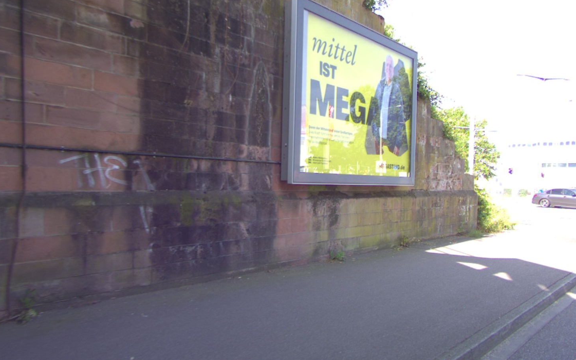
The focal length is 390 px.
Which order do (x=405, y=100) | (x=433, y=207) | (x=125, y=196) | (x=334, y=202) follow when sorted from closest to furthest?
(x=125, y=196), (x=334, y=202), (x=405, y=100), (x=433, y=207)

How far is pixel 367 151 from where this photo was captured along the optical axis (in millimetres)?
7635

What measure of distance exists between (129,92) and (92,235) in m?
1.65

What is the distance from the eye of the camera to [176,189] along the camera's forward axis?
4.94 metres

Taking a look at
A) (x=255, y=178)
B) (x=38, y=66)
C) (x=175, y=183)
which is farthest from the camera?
(x=255, y=178)

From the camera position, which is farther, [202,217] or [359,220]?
[359,220]

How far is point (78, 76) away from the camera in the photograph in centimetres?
403

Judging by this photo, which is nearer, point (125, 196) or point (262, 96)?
point (125, 196)

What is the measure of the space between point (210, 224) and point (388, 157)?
173 inches

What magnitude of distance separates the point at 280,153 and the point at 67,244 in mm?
3424

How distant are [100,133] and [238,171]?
6.63ft

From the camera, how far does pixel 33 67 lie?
3711 mm

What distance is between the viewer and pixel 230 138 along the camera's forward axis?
5.55 meters

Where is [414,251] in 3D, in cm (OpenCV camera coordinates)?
(255, 140, 830)

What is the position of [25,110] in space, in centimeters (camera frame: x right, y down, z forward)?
(-260, -66, 367)

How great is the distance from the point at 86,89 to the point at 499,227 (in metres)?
12.1

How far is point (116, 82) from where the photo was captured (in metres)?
4.33

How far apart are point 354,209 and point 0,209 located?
19.0 ft

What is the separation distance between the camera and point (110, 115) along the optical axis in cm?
429

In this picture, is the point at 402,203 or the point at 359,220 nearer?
the point at 359,220

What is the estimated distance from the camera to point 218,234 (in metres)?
5.35

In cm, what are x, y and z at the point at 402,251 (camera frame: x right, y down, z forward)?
(228, 138, 815)

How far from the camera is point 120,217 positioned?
4.31m
